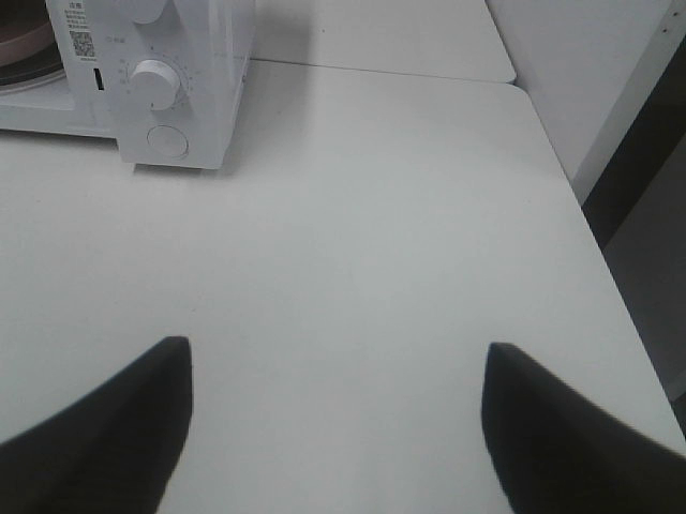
Operator: Tell me the distance between the camera and the spot at pixel (567,462).
Robot: It's about 9.4 centimetres away.
Operator: Range to the spot at pixel (446,54)?
Robot: Maybe 71.4 centimetres.
Operator: Let me know the depth of the spot at pixel (213,302).
Robot: Roughly 42.4 centimetres from the viewpoint.
Operator: Distance, the spot at pixel (446,54) to the spot at pixel (474,200)?
Robot: Estimated: 28.0 centimetres.
